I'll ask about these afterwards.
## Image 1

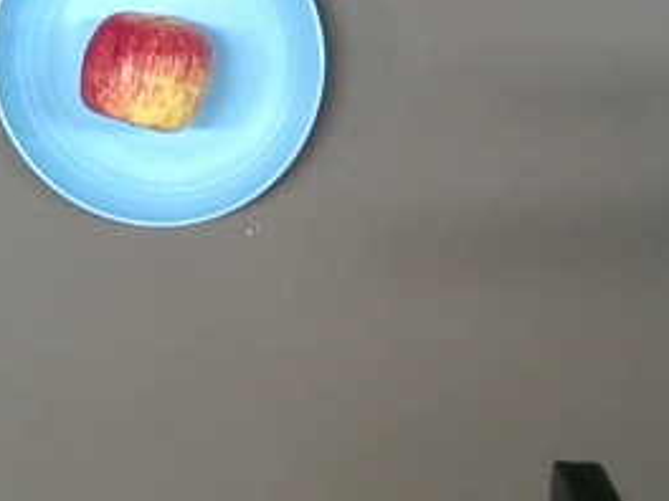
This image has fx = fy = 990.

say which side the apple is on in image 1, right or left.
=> left
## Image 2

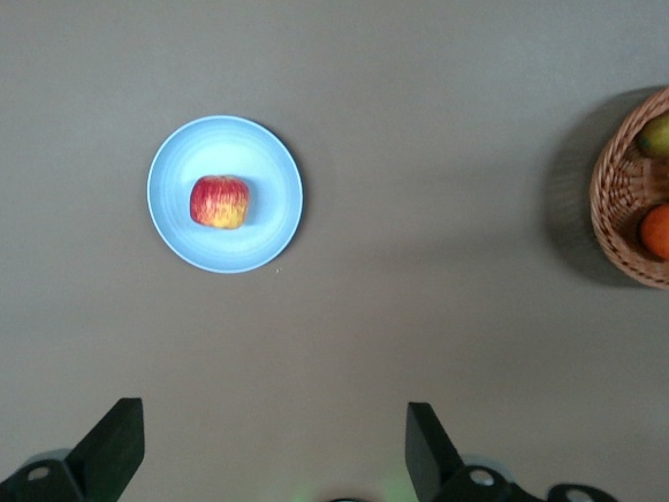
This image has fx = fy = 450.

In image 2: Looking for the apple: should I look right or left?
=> left
